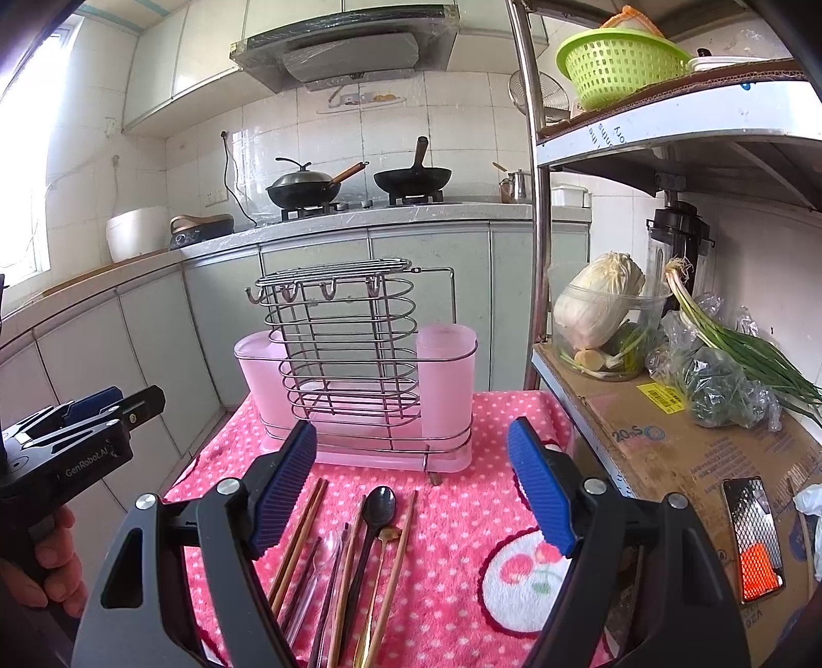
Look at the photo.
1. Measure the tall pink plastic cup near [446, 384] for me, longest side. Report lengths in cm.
~13.5cm.
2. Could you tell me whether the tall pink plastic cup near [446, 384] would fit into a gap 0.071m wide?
Yes.
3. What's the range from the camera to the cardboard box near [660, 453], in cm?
~27.2cm.
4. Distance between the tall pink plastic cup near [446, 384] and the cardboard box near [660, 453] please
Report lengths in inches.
~11.0in.
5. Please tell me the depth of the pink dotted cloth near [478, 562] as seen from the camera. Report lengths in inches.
~9.3in.
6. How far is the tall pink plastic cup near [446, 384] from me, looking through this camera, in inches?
~11.7in.
